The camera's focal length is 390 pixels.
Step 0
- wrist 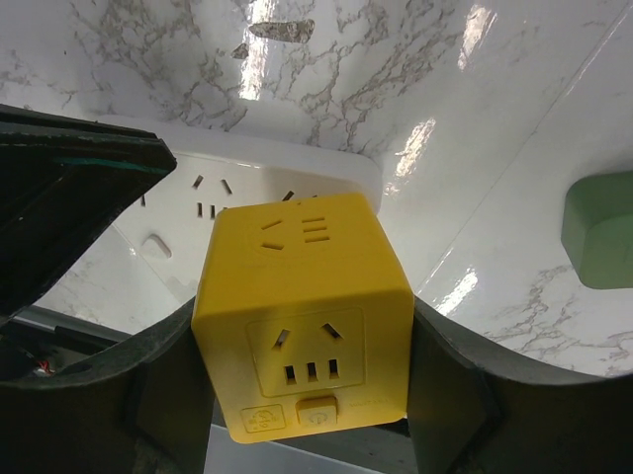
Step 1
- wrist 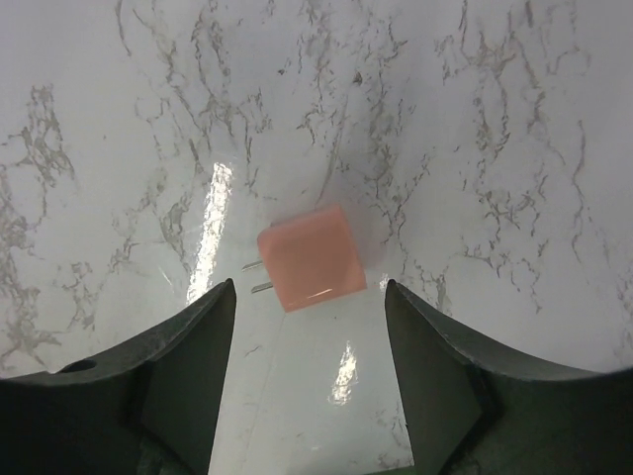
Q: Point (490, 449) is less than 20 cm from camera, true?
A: yes
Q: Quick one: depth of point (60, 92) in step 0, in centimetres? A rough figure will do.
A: Roughly 19 cm.
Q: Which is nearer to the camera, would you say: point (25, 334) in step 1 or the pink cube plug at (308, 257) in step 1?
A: The pink cube plug at (308, 257) in step 1, it seems.
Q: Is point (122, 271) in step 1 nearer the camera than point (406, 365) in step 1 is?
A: no
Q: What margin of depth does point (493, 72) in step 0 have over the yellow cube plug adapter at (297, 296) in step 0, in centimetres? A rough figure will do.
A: 5 cm more distance.
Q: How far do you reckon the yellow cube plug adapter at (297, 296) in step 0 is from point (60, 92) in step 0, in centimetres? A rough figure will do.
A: Straight line: 18 cm.
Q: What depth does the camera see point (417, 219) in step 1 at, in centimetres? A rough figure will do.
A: About 20 cm.
